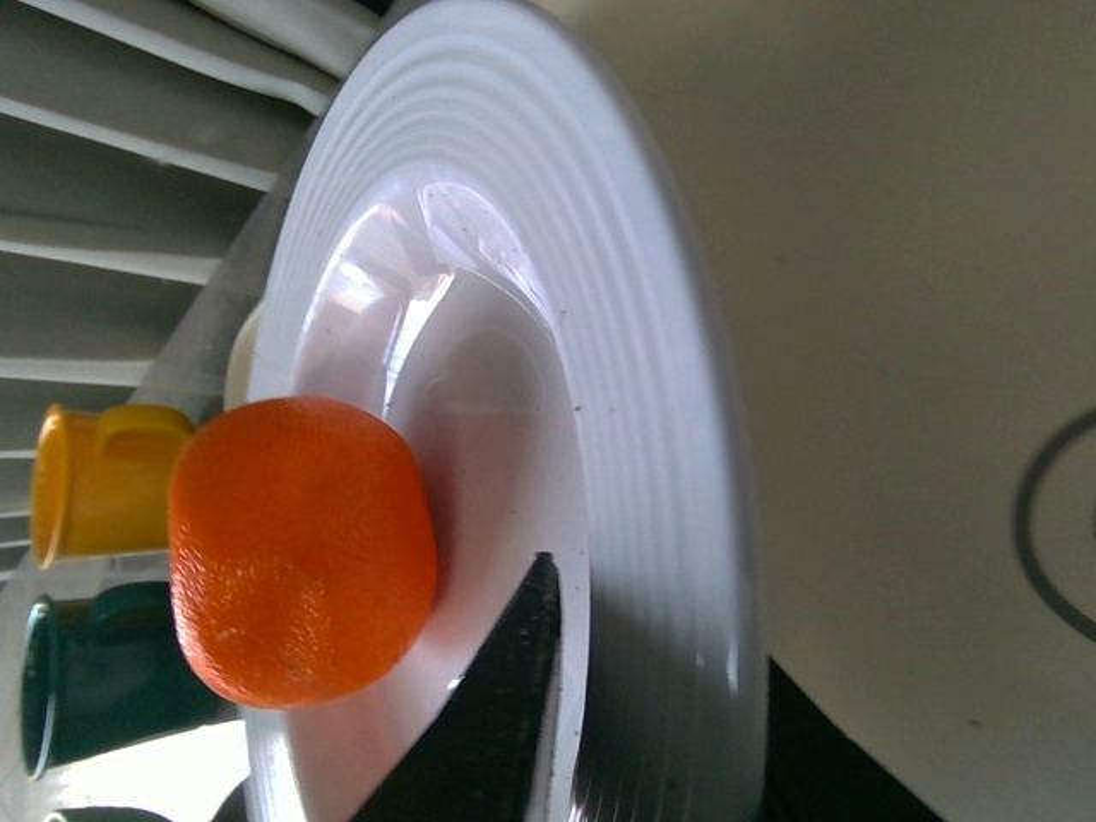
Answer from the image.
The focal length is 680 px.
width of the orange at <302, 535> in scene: 56 mm.
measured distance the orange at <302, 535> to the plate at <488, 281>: 68 mm.
